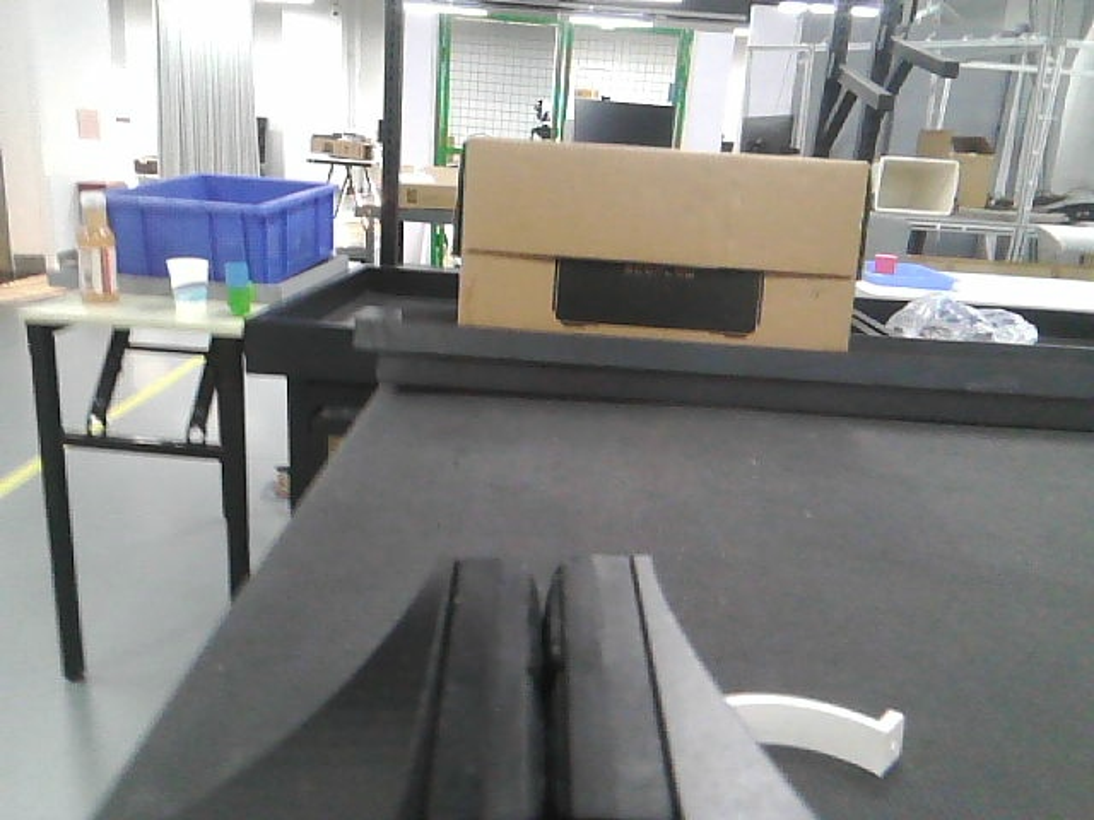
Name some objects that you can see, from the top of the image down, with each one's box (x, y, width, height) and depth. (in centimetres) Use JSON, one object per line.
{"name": "large cardboard box", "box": [460, 138, 408, 212], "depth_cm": 98.1}
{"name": "blue plastic bin", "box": [106, 174, 231, 110], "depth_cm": 161.7}
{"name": "plastic bottle", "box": [77, 191, 43, 111], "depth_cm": 145.7}
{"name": "white paper cup", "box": [166, 258, 43, 60], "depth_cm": 146.6}
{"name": "clear plastic bag", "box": [885, 294, 153, 51], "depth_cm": 173.5}
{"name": "white curved plastic part", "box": [725, 694, 179, 83], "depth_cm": 43.9}

